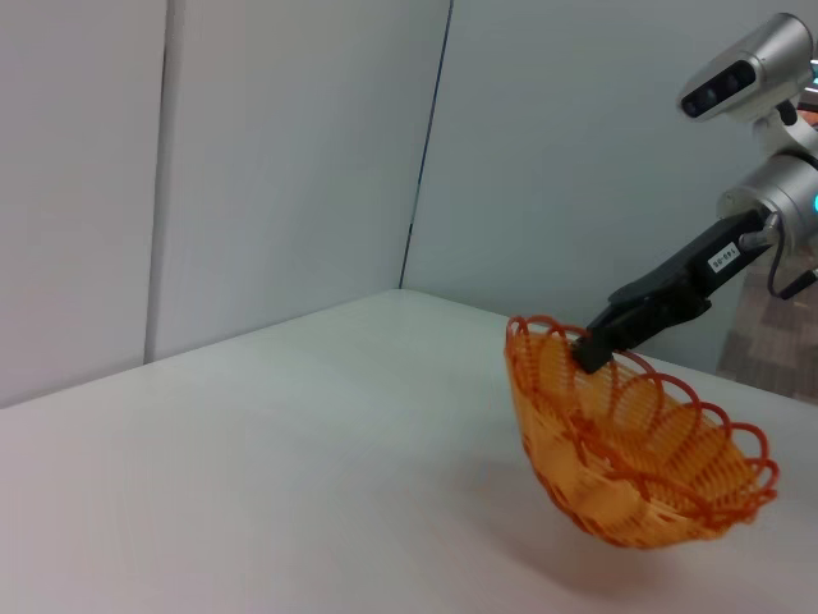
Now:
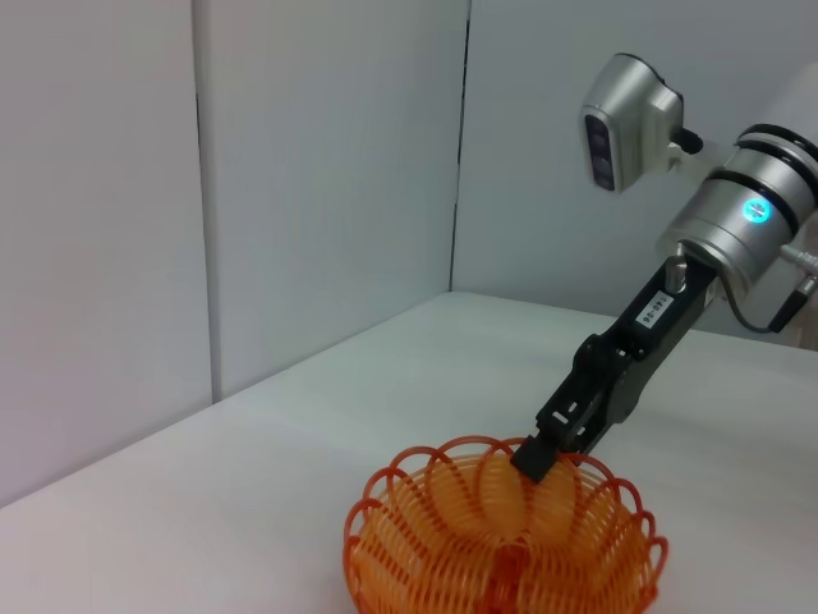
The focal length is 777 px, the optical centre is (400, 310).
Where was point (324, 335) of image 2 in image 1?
[267, 314]
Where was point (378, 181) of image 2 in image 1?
[341, 166]
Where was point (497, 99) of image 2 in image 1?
[468, 104]
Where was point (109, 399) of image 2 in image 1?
[35, 344]
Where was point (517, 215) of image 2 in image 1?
[474, 222]
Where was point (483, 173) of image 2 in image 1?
[446, 176]
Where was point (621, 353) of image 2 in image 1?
moved
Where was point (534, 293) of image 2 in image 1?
[482, 301]
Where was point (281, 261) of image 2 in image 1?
[233, 231]
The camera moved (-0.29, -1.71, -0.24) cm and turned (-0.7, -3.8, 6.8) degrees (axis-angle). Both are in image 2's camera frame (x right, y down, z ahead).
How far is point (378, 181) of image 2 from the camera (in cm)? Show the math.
In image 1: (341, 166)
Lens distortion: small
Without the rotation = (341, 166) rotated by (0.7, 3.8, -6.8) degrees = (375, 162)
Disparity in y = 162 - 181 = -19 px
Pixels from centre = 162 - 310 = -148 px
Depth = (focal length · move down - pixels from centre · move ahead) / disparity = (777 · (-1.71) - (-148) · (-0.24)) / (-19) = (-1328.67 - 35.52) / (-19) = -1364.19 / (-19) = 71.8 cm
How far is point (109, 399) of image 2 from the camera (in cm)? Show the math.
In image 1: (35, 344)
Lens distortion: small
Without the rotation = (35, 344) rotated by (0.7, 3.8, -6.8) degrees = (102, 372)
Disparity in y = 372 - 399 = -27 px
Pixels from centre = 372 - 310 = 62 px
Depth = (focal length · move down - pixels from centre · move ahead) / disparity = (777 · (-1.71) - 62 · (-0.24)) / (-27) = (-1328.67 - (-14.88)) / (-27) = -1313.79 / (-27) = 48.7 cm
